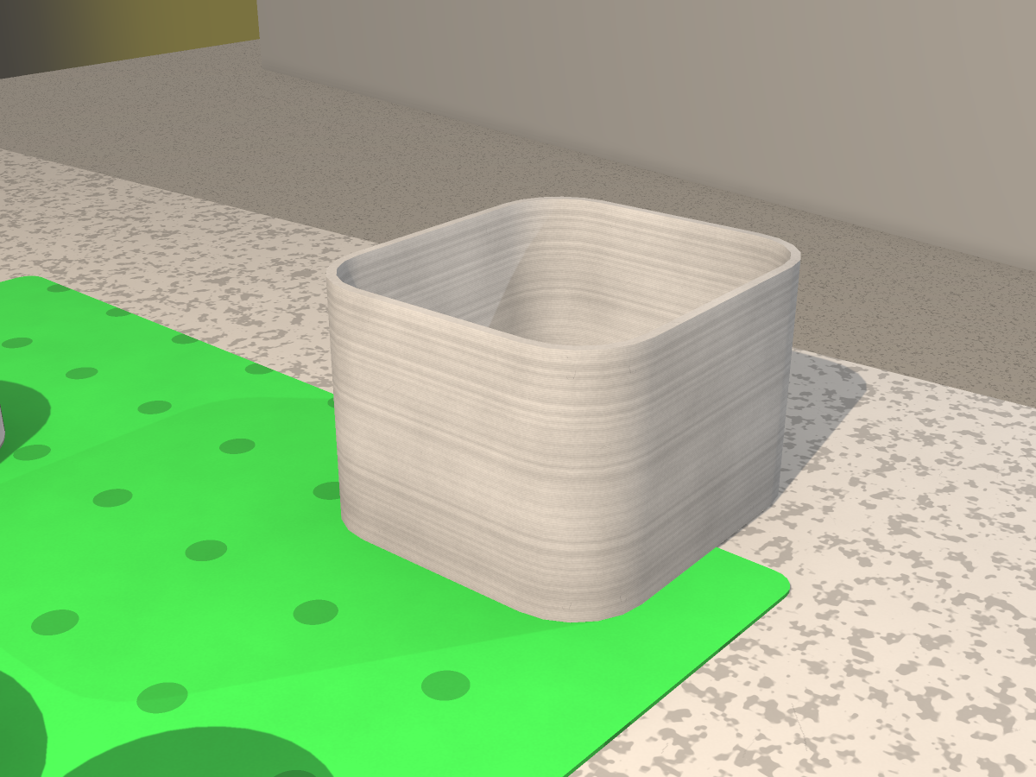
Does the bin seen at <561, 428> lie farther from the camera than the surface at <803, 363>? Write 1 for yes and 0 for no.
0
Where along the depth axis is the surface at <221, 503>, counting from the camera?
42.6 cm
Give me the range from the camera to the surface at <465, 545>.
37.3 cm
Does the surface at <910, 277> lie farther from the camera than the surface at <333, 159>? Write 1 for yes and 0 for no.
0
